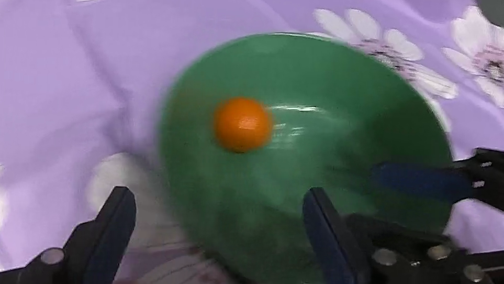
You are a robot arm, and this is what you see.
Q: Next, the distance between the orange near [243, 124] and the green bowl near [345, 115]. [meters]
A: 0.106
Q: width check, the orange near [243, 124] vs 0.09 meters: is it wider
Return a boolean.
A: False
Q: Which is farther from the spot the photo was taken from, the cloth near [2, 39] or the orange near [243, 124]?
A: cloth
